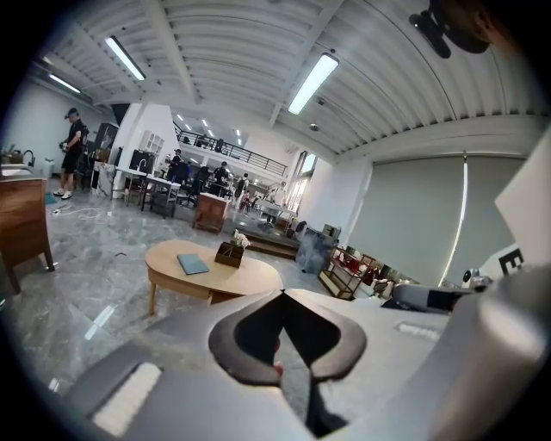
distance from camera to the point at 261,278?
approximately 0.90 metres
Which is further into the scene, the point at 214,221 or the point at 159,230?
the point at 214,221
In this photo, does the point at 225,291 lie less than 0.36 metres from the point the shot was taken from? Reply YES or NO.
NO
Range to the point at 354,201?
approximately 2.23 metres
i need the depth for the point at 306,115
approximately 2.00 metres
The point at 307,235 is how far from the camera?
approximately 2.48 metres
